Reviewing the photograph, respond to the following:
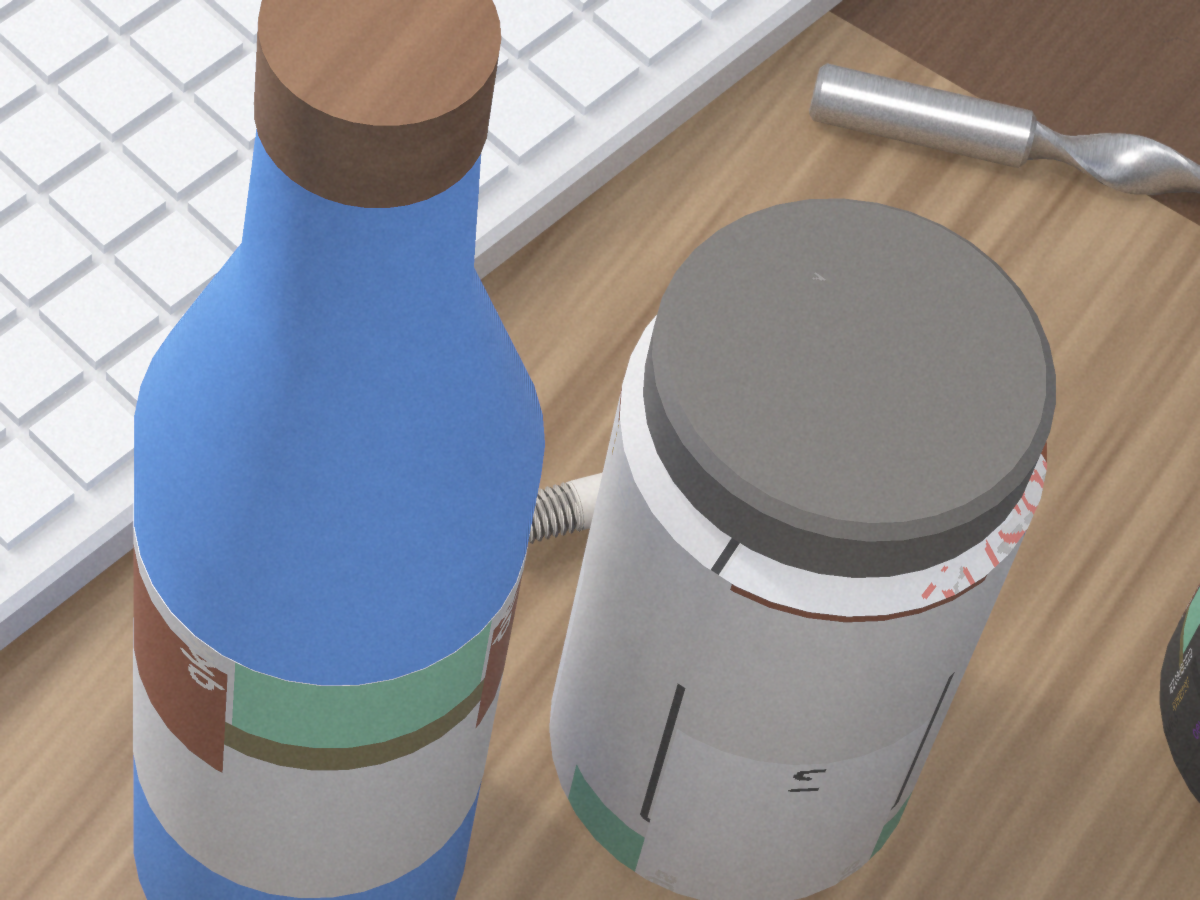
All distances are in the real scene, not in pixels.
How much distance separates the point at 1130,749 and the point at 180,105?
224mm

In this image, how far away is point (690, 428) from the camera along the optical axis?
511 mm

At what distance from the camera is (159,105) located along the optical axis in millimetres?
677

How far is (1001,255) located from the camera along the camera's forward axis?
701 mm

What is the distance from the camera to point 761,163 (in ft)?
2.317

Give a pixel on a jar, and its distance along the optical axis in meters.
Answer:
(796, 545), 0.510 meters

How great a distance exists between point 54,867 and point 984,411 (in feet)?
0.640

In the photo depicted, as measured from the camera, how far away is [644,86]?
69.6cm

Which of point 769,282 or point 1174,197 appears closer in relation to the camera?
point 769,282

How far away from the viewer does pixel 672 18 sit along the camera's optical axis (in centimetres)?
70.2

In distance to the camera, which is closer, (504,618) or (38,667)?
(504,618)

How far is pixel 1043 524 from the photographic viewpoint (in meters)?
0.667

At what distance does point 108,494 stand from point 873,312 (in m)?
0.172

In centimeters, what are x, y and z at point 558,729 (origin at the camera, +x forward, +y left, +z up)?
(61.2, 0.7, -5.0)

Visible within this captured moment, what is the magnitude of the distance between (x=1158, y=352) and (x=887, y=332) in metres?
0.182

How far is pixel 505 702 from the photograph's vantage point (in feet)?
2.075

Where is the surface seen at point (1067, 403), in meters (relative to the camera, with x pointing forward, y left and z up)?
(0.683, -0.094, 0.009)
